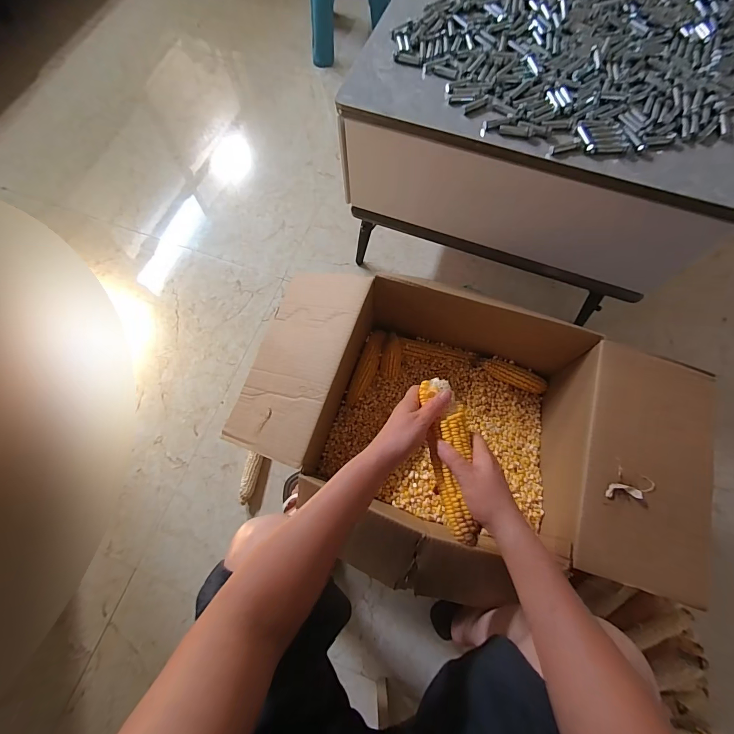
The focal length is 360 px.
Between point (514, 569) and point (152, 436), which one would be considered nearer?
point (514, 569)

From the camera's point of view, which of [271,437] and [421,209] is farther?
[421,209]

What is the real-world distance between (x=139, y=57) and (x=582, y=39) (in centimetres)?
155.5

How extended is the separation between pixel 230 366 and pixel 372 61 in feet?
2.424

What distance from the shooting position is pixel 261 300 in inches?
41.06

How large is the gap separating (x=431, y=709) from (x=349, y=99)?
909 millimetres

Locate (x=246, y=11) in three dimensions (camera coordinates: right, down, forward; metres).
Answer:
(-0.495, -1.463, 1.492)

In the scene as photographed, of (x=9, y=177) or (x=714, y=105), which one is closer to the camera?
(x=714, y=105)

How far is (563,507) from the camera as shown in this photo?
63.6 centimetres

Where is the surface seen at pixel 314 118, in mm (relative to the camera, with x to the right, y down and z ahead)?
(-182, -857, 1252)

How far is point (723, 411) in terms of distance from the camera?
946 mm

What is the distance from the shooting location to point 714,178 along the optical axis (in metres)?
0.556

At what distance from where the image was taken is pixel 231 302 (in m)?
1.042

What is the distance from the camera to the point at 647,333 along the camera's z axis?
95.5 cm

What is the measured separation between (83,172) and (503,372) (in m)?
1.544

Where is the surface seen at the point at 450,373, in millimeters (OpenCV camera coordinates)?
(199, 16, 870)

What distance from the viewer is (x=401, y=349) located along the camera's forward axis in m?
0.890

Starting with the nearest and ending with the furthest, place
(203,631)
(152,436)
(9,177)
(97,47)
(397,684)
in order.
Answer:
(203,631), (397,684), (152,436), (9,177), (97,47)

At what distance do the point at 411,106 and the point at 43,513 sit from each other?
162.3 cm

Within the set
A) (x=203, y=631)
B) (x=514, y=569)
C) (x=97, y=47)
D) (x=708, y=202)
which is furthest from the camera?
(x=97, y=47)

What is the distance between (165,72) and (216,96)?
0.732 ft

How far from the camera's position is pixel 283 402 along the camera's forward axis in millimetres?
670

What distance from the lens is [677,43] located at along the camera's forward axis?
642 mm
